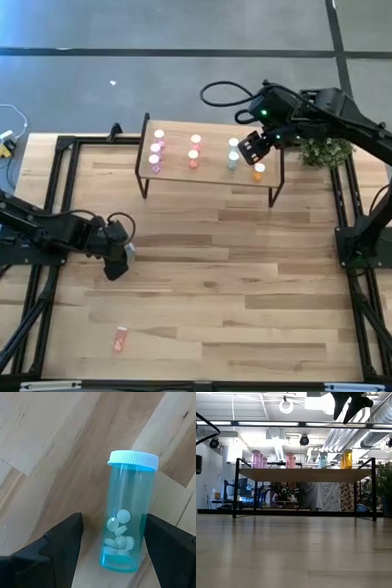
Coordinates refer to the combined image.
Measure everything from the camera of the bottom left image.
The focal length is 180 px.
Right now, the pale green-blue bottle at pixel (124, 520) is 13 millimetres from the gripper tips.
